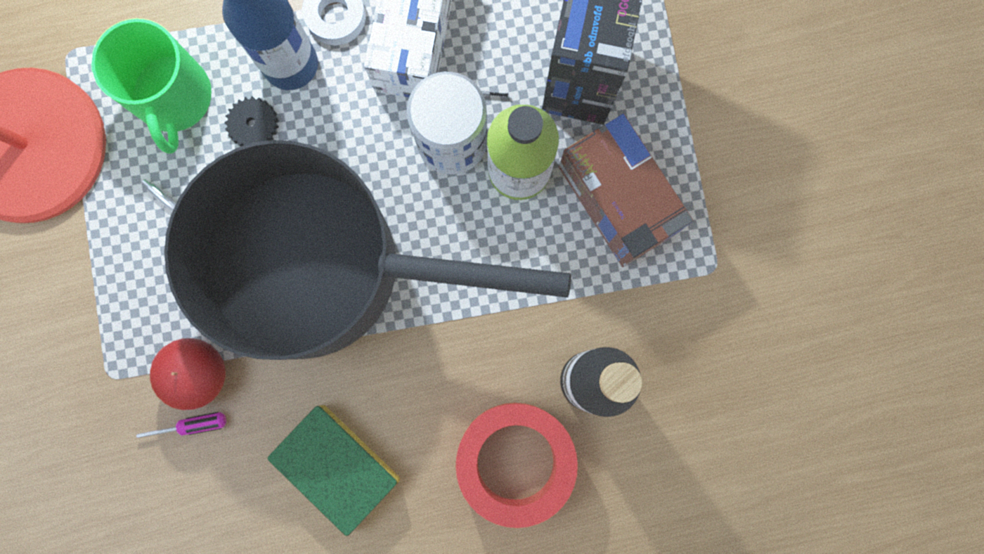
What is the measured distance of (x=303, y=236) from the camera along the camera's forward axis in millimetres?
920

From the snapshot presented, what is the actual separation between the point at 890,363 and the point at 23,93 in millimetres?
928

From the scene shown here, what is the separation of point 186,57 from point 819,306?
2.222 ft

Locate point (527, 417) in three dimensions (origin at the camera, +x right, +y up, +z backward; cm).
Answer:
(3.4, -13.4, -85.7)

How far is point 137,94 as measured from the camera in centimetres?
93.7

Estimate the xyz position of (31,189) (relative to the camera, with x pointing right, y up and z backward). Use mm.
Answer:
(-468, 89, -912)

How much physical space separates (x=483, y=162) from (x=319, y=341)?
0.817ft

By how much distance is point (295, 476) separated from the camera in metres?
0.865

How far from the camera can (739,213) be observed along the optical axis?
92.7cm

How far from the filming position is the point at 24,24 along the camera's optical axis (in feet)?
3.120

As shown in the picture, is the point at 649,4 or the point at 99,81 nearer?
the point at 99,81

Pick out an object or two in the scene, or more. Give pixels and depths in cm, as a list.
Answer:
- plug [159,195]: 91.8 cm
- box [623,190]: 85.2 cm

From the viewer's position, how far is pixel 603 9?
775mm

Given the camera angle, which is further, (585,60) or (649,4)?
(649,4)

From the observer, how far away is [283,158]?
86.8cm

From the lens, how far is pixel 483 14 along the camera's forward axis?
37.41 inches

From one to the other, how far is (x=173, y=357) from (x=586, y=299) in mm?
407

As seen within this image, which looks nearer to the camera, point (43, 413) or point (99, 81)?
point (99, 81)
